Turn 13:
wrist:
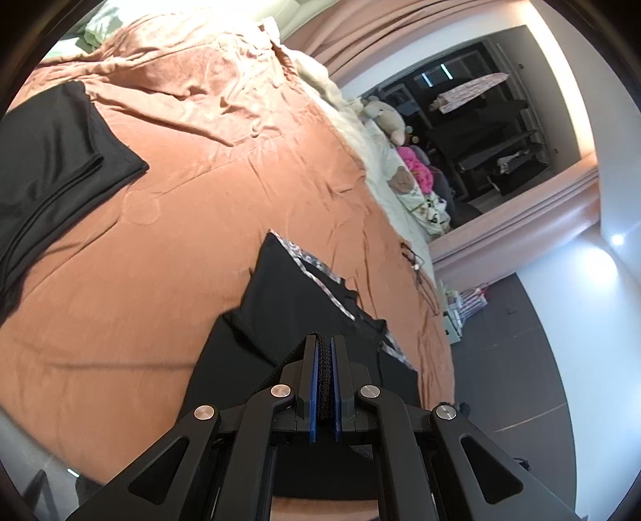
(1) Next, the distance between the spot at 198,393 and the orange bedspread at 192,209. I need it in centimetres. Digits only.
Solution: 23.3
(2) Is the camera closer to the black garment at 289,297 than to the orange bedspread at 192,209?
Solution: no
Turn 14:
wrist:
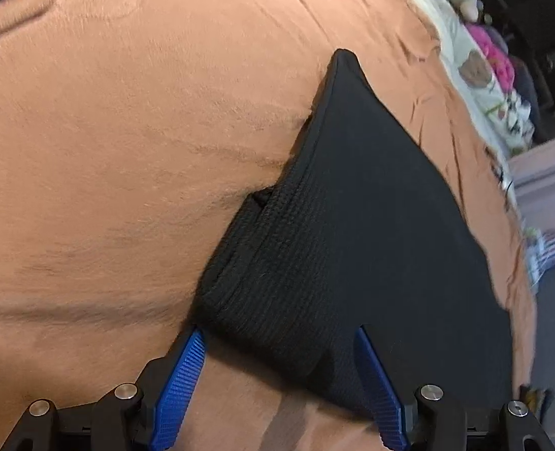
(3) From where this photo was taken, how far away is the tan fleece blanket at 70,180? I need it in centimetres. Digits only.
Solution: 10.3
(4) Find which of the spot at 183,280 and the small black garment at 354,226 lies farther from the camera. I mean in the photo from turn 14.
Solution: small black garment at 354,226
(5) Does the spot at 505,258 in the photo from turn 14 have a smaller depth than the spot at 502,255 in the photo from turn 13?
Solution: yes
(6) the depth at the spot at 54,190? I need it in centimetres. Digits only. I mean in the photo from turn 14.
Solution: 9.7
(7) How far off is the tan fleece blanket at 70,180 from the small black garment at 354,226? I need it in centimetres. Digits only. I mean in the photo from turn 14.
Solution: 16.7
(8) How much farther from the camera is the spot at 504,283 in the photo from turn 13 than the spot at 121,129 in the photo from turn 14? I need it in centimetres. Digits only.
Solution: 169.7
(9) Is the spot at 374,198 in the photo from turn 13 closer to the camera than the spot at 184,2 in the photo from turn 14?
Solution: no
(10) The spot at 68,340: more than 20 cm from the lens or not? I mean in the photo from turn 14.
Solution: no
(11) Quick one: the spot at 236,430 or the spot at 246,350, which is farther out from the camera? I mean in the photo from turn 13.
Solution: spot at 246,350
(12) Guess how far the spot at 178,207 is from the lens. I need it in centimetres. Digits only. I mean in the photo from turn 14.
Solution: 13.2
